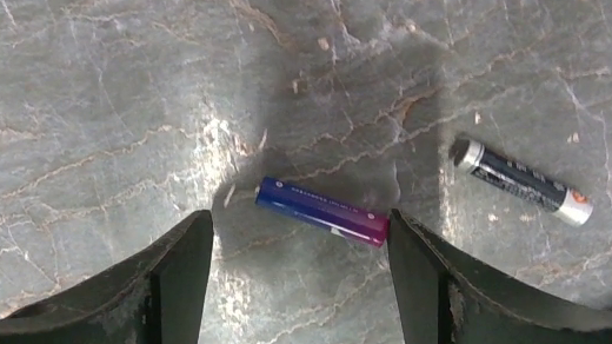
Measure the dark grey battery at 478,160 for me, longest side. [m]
0.04 meters

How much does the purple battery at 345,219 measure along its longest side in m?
0.04 meters

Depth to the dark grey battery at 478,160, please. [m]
0.14 meters

